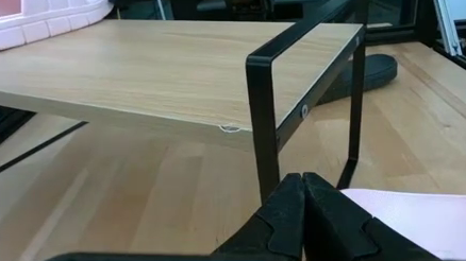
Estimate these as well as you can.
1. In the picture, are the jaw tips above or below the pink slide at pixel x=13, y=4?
below
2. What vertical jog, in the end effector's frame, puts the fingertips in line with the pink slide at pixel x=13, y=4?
up: 5.8 cm
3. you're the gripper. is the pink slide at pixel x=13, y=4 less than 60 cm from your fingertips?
yes
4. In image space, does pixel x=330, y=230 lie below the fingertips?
yes
